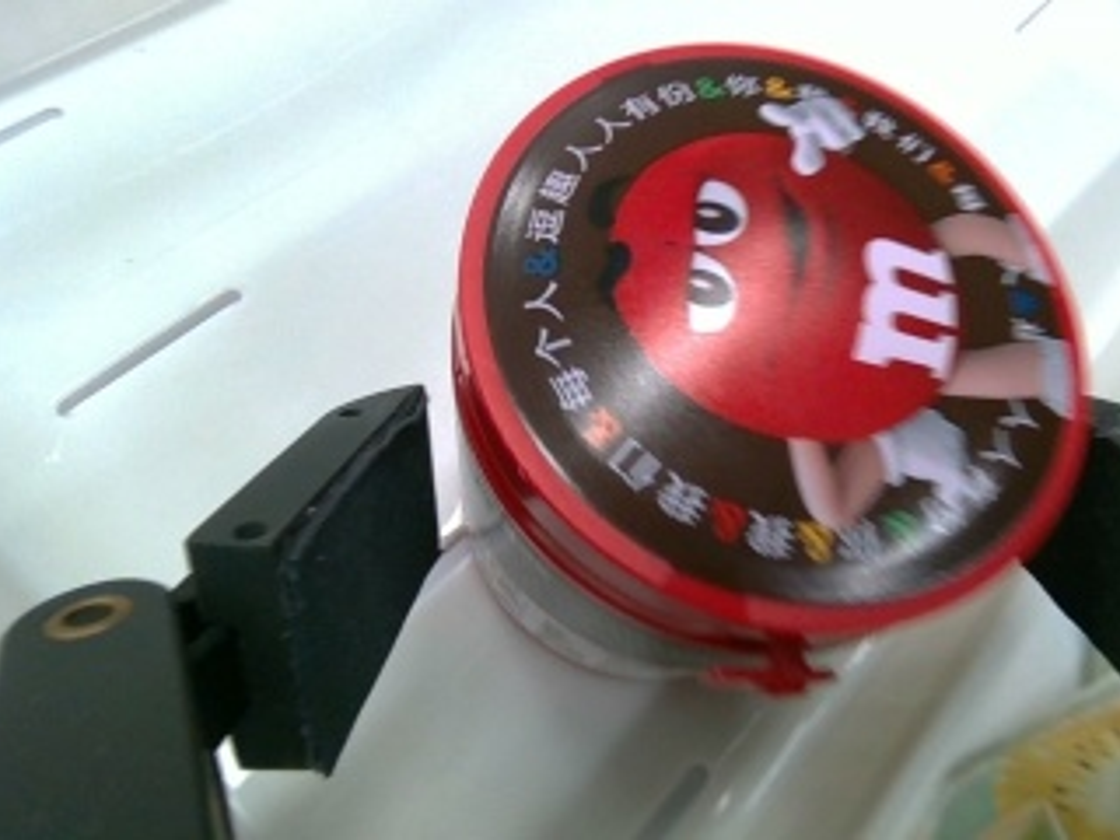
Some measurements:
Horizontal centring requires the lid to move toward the left.
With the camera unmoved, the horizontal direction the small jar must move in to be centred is left.
